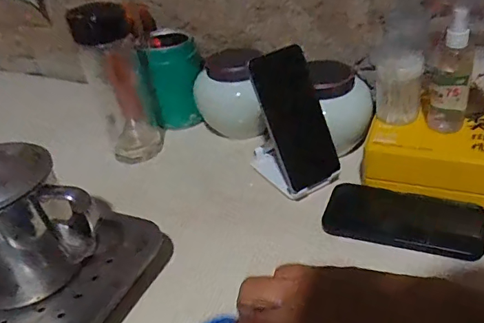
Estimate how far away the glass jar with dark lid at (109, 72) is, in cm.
62.2
